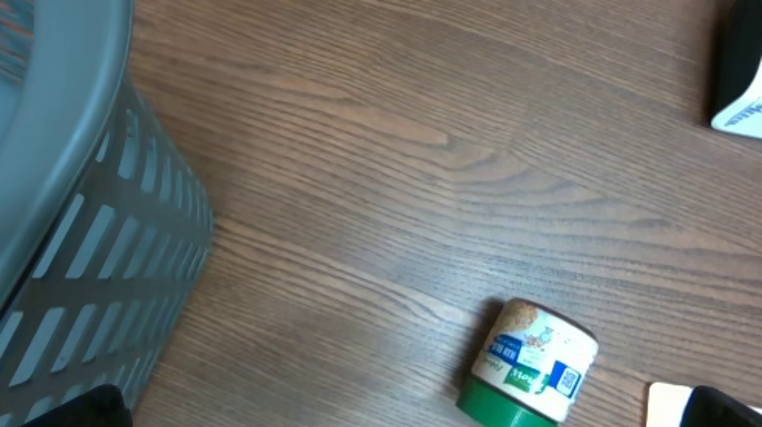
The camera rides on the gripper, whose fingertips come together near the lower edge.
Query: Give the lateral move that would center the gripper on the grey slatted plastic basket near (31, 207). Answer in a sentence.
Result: Measured sideways from the fingers, the position of the grey slatted plastic basket near (31, 207) is 6.7cm to the left.
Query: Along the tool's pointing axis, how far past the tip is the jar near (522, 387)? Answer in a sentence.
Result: The remaining forward travel before the fingers are even with the jar near (522, 387) is 16.5cm.
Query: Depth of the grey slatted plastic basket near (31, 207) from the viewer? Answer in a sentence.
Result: From where the picture was taken, the grey slatted plastic basket near (31, 207) is about 9.6cm away.
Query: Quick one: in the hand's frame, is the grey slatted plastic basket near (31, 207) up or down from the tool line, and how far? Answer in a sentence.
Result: The up/down move of the end effector in its own frame that lines it up with the grey slatted plastic basket near (31, 207) is 3.6cm up.
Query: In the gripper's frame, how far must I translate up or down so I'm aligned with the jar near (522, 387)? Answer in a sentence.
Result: The up/down offset of the jar near (522, 387) from the tool axis, in the tool frame, is 14.4cm down.
